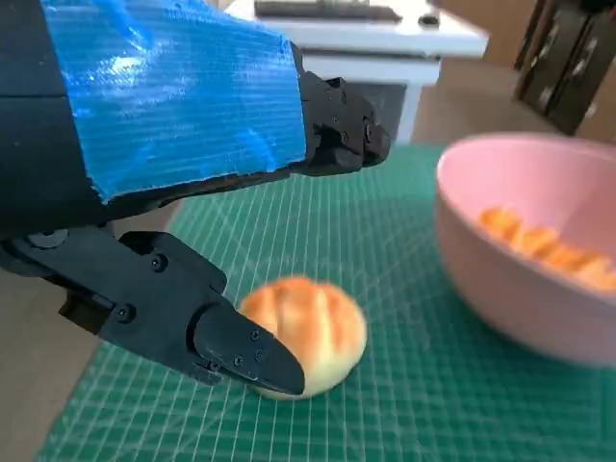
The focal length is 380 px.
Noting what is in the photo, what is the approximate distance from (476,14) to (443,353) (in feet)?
12.194

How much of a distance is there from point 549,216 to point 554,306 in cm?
17.4

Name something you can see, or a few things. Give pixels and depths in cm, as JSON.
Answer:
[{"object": "bowl", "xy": [520, 260], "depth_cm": 18.5}, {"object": "bun", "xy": [310, 332], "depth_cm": 20.4}]

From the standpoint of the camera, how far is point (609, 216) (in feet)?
0.991

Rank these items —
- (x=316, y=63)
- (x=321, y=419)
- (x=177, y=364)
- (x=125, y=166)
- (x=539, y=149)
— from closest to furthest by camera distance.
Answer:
(x=125, y=166) → (x=177, y=364) → (x=321, y=419) → (x=539, y=149) → (x=316, y=63)

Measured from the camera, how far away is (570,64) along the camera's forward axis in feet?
7.507

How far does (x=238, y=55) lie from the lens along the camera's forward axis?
7.0 cm

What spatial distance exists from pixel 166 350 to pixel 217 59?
6.1 cm

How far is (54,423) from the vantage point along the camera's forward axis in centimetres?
19.7

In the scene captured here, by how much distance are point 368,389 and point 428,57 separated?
106.4 centimetres

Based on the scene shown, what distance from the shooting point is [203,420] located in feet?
0.666

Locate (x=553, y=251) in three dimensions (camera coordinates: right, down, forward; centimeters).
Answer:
(17.2, 1.3, 26.1)

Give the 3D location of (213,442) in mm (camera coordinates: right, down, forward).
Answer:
(-48, 108, 193)

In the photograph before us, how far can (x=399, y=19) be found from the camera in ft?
3.681

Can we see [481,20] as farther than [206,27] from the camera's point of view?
Yes

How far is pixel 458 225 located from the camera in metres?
0.215

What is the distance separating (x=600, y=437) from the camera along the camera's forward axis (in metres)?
0.208

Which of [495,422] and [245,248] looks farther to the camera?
[245,248]
